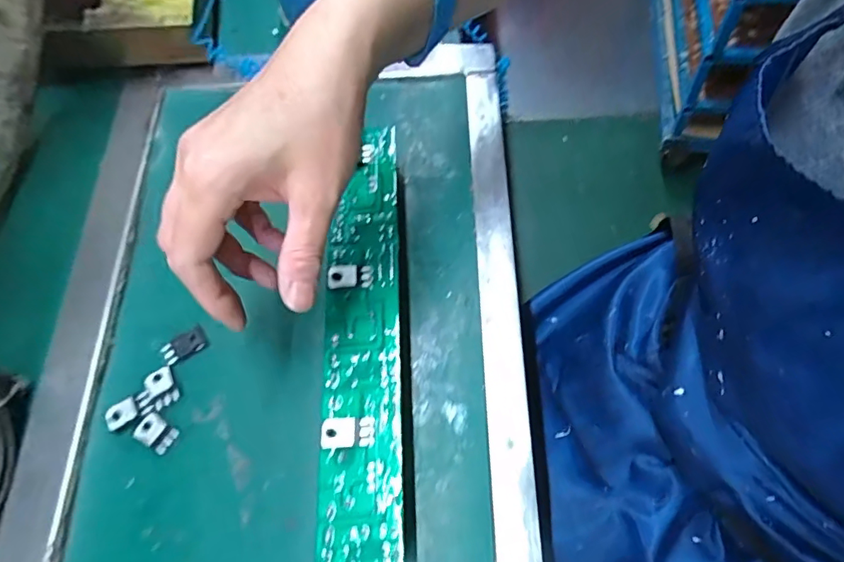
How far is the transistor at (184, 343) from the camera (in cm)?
30.5
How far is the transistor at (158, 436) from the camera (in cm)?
28.5
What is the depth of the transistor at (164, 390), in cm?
29.5
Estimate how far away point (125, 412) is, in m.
0.29
